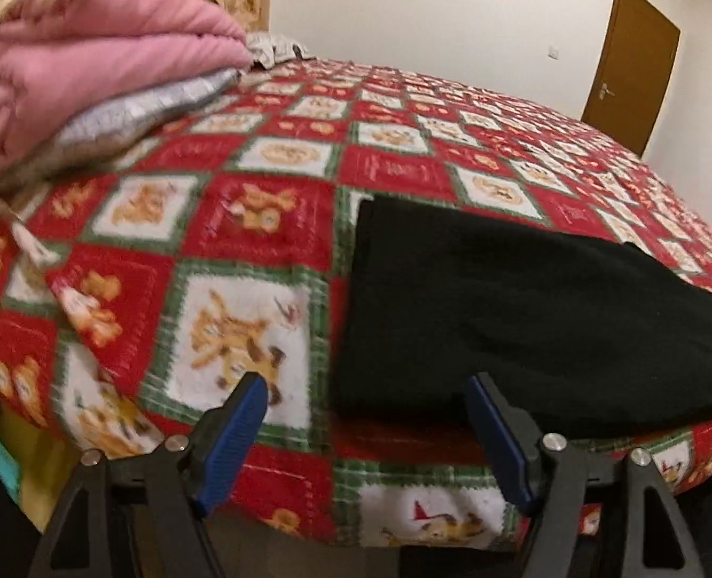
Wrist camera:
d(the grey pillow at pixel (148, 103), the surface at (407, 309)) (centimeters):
36.1
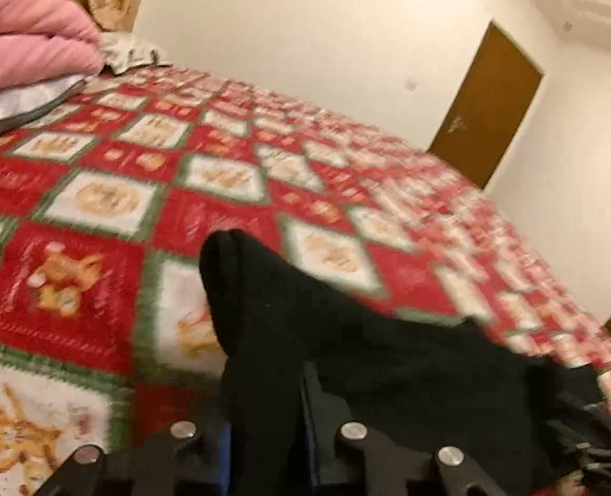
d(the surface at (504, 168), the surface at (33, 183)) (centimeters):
360.3
